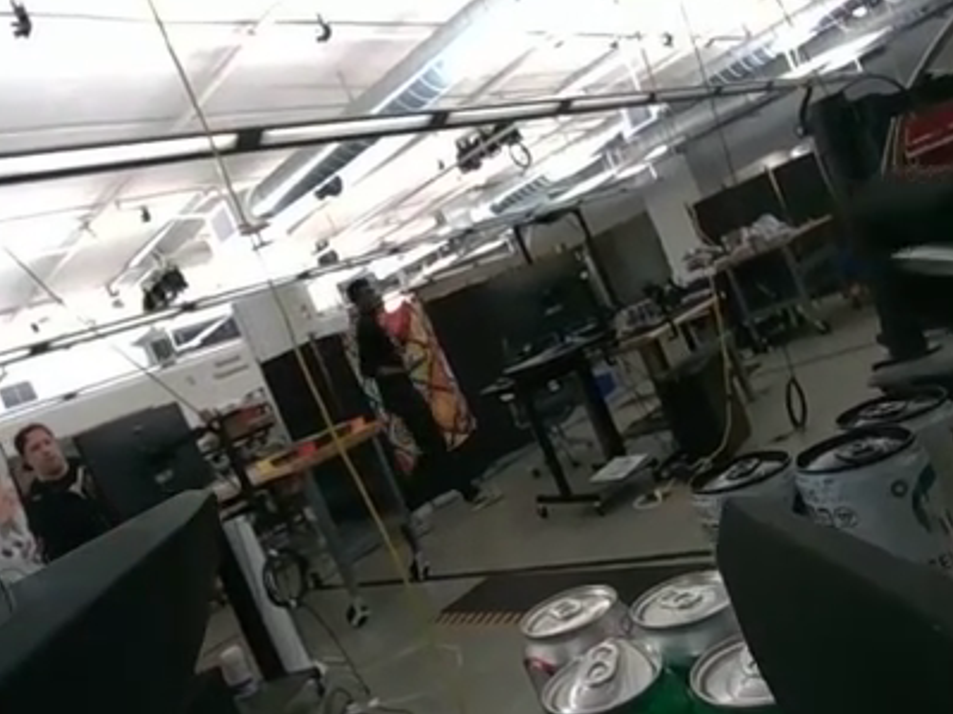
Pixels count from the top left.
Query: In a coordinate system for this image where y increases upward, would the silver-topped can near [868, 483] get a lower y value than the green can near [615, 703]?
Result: No
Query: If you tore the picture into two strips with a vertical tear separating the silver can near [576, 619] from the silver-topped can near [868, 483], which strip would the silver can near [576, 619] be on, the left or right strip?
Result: Left
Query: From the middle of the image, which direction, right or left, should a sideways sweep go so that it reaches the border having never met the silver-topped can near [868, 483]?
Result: Left
